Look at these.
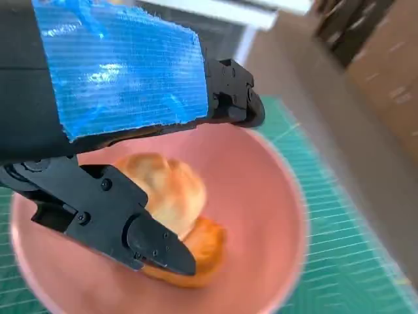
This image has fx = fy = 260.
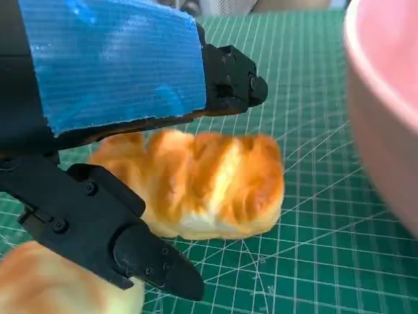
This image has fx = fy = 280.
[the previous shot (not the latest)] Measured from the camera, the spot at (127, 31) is 0.2 feet away.
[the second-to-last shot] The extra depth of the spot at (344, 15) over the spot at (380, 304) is 6.8 feet.
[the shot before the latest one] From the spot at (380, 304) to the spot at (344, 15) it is 9.0 feet.
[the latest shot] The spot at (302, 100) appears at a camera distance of 0.7 feet.
